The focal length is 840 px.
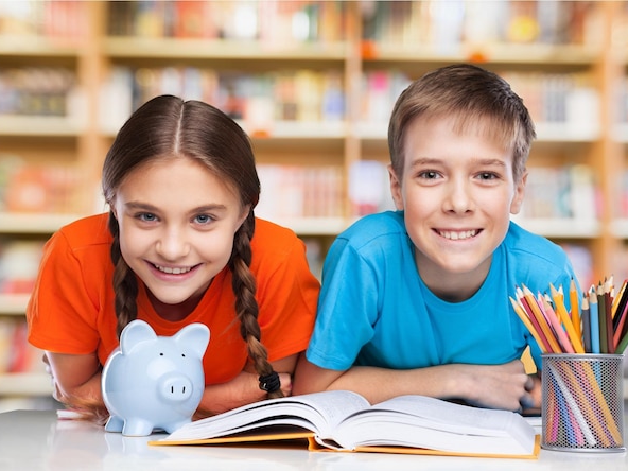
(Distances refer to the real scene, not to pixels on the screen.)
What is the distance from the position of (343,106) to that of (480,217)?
76.0 inches

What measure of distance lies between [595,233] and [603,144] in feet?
1.05

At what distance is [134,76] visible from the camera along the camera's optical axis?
3085mm

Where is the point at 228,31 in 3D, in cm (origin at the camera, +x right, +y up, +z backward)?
(-31, 74, -303)

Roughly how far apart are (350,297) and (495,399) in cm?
25

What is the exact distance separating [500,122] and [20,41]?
7.68 feet

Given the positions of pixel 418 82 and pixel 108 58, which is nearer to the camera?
pixel 418 82

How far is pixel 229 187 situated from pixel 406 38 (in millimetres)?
2084

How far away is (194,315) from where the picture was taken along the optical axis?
120 centimetres

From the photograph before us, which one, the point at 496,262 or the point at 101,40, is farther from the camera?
the point at 101,40

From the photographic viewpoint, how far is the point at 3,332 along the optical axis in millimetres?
3023

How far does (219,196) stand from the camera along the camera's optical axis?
3.50 ft

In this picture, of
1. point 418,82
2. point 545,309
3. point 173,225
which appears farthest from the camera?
point 418,82

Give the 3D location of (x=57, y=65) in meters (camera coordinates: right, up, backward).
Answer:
(-0.97, 0.65, -3.18)

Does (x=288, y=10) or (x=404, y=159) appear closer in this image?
(x=404, y=159)

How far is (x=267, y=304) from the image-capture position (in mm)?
1218

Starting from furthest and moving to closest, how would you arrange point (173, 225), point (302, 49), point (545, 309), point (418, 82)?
point (302, 49) > point (418, 82) > point (173, 225) > point (545, 309)

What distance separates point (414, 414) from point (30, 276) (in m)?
2.48

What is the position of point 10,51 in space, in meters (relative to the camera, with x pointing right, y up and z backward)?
(-1.09, 0.66, -3.02)

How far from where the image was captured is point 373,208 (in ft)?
9.79

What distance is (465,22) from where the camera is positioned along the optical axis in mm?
3021

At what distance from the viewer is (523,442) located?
79 centimetres

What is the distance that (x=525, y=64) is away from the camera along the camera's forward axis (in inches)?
123
